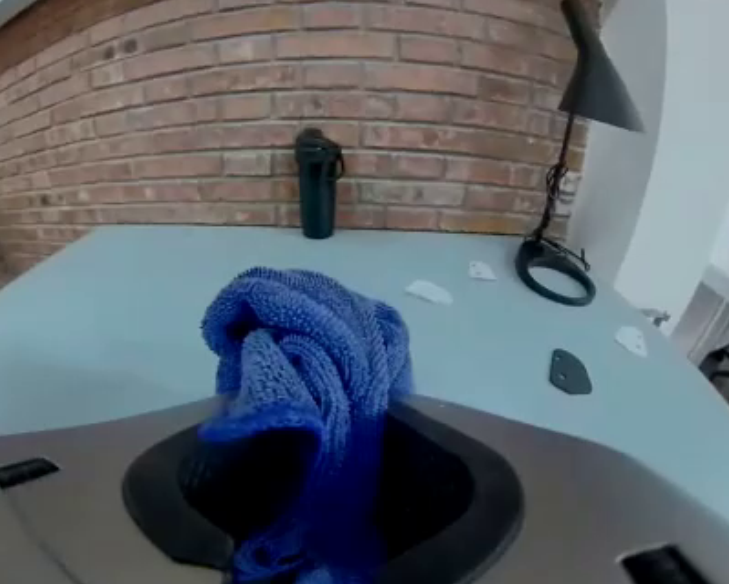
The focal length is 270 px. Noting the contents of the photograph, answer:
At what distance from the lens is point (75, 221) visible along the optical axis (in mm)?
546

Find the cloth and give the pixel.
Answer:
(300, 384)

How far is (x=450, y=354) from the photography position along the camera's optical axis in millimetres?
323

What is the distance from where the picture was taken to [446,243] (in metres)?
0.58

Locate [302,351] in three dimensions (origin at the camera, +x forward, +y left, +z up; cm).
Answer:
(8.3, 1.9, -1.8)

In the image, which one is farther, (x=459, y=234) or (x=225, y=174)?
(x=459, y=234)

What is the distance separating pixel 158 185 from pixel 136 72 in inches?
11.02

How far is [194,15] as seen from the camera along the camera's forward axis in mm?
322

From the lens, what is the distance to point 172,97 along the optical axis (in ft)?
1.36

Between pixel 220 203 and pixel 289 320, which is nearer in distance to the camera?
pixel 289 320

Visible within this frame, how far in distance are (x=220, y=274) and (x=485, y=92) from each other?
24.47 inches

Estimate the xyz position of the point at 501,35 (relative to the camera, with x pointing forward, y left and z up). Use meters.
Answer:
(0.389, -0.297, 0.494)

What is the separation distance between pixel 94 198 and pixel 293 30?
2.251 ft

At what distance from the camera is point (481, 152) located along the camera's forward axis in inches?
20.76

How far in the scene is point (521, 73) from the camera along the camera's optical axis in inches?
17.04

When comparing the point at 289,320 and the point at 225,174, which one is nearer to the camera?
the point at 289,320

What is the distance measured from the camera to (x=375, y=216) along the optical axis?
60.0 centimetres

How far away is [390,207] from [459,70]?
1.054 ft
